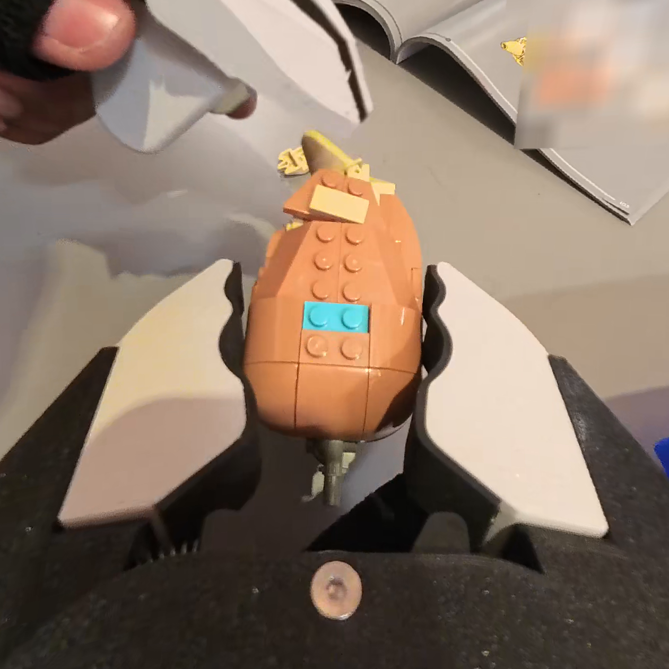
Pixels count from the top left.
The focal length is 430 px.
the point at 370,342 distance from viewpoint: 10.3 centimetres.
the table near 544,267 distance from viewpoint: 21.1 centimetres.
the point at 218,480 distance from viewpoint: 7.1 centimetres.
the point at 340,236 distance from viewpoint: 11.3 centimetres.
the point at 591,371 distance from viewpoint: 19.0 centimetres.
the point at 281,167 distance from viewpoint: 22.9 centimetres.
